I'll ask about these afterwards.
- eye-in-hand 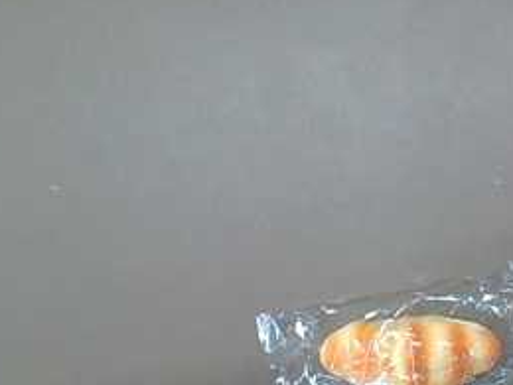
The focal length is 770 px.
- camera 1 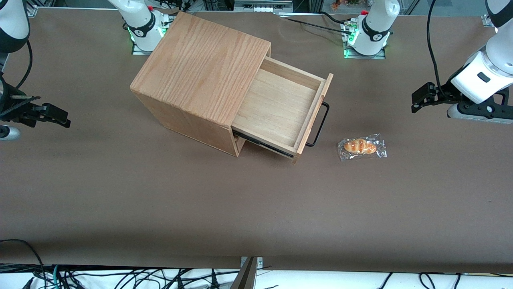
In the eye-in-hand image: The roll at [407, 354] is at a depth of 528 mm.
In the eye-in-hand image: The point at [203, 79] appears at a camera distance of 586 mm.
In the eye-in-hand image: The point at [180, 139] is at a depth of 589 mm.
